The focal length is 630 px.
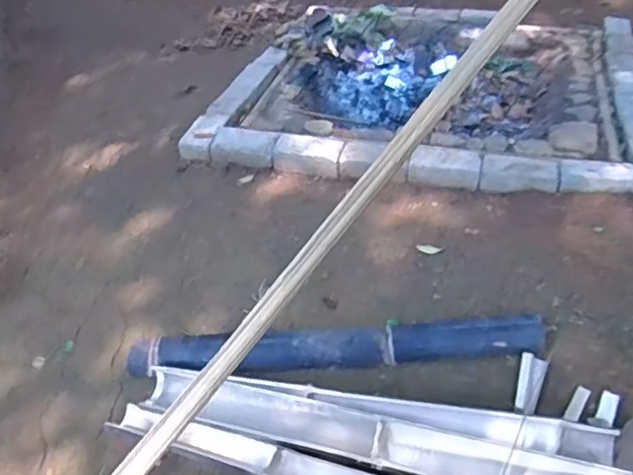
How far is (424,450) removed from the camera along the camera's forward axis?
1.162 m

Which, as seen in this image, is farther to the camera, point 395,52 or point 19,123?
point 395,52

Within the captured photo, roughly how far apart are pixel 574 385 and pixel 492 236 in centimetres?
53.2

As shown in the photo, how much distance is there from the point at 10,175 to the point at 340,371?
1514 millimetres

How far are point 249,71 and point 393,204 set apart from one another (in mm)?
1030

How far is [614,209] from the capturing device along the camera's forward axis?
1806 millimetres

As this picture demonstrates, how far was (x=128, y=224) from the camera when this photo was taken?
6.373ft

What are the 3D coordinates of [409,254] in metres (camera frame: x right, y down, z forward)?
(0.253, 0.047, 1.706)

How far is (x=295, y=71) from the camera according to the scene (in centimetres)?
262.6

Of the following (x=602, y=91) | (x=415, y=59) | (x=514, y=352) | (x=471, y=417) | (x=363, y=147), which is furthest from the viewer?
(x=415, y=59)

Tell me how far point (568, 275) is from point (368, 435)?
2.494 ft

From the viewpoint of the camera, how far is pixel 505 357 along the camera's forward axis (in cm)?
140.7

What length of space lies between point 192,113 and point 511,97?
1287 millimetres

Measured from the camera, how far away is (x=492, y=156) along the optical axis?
1.957 meters

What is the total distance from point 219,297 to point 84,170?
3.133 ft

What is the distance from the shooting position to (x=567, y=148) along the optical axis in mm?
2103

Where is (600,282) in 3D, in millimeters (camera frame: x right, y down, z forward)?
(723, 113, 1594)

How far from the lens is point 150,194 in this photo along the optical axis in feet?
6.737

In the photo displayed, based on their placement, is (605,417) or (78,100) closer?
(605,417)

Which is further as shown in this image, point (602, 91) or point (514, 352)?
point (602, 91)

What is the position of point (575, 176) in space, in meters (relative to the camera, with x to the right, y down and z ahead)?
(0.773, -0.183, 1.867)

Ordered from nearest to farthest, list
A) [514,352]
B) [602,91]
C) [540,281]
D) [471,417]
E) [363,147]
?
[471,417], [514,352], [540,281], [363,147], [602,91]

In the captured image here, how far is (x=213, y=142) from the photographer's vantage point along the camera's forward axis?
212.4 cm
